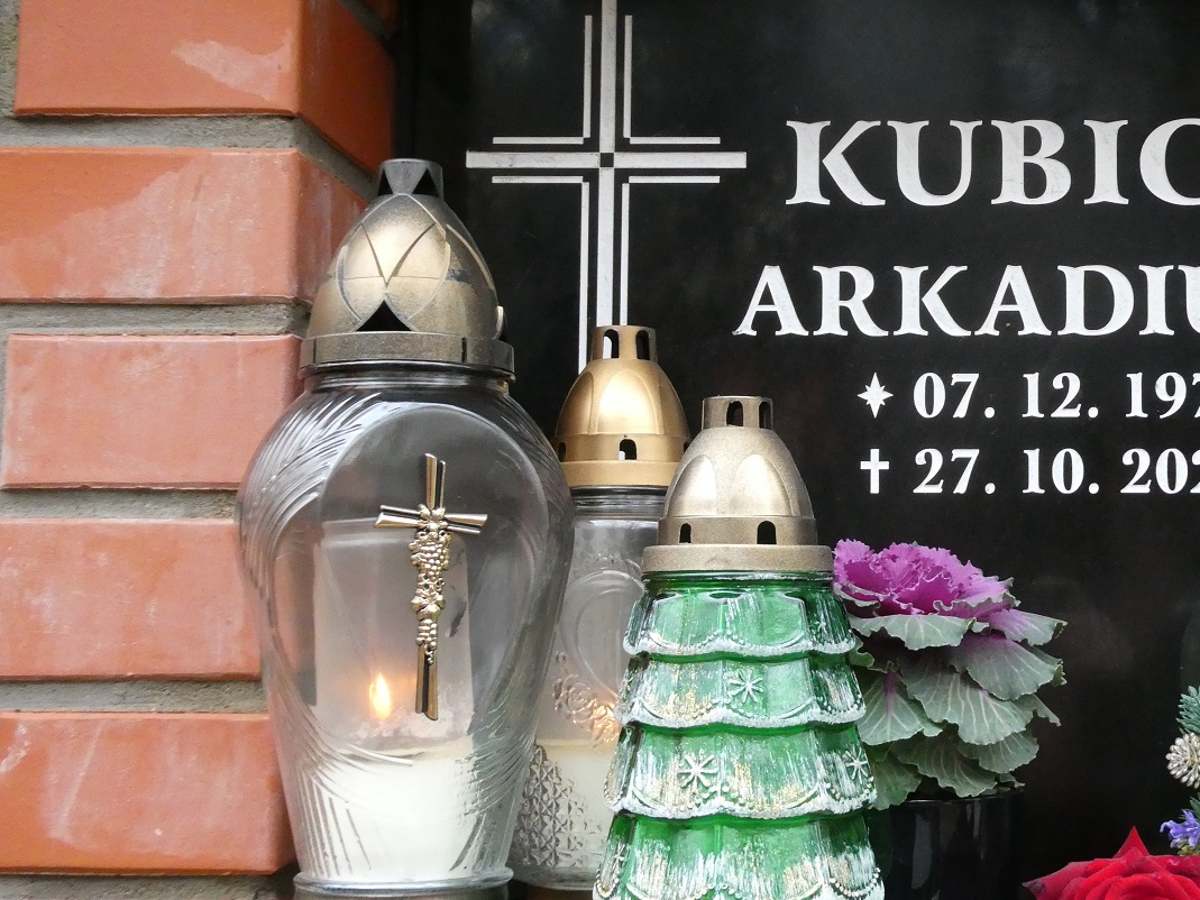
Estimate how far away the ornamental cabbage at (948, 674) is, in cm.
91.9
